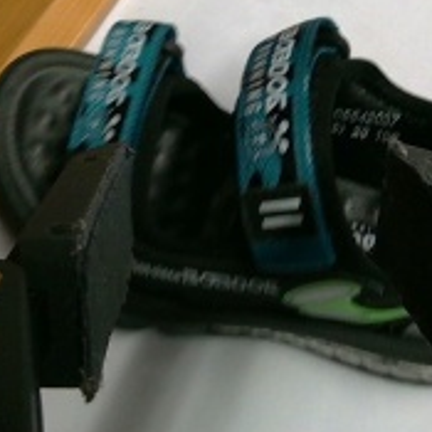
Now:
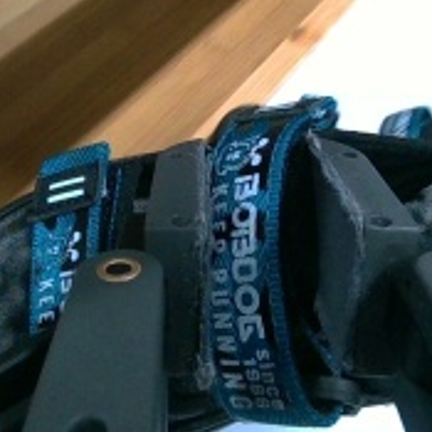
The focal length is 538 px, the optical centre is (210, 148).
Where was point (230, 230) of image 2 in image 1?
moved
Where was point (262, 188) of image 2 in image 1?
moved
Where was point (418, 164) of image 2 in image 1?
moved
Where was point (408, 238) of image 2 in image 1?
on the gripper
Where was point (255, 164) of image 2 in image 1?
moved
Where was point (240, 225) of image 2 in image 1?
moved
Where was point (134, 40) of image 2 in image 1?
out of view
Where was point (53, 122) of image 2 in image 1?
out of view
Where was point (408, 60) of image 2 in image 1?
out of view
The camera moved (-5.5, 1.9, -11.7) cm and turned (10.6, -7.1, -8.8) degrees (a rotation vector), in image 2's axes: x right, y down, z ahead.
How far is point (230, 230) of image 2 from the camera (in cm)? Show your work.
Match in image 1: it moved, so can't triangulate
Depth ≈ 9.5 cm
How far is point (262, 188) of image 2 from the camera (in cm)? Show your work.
Match in image 1: it moved, so can't triangulate
Depth ≈ 9.5 cm
